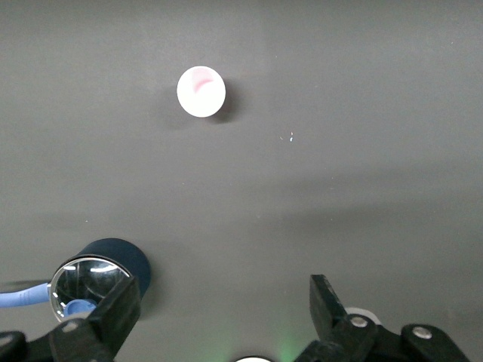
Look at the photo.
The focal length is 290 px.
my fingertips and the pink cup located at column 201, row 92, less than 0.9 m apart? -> Yes.
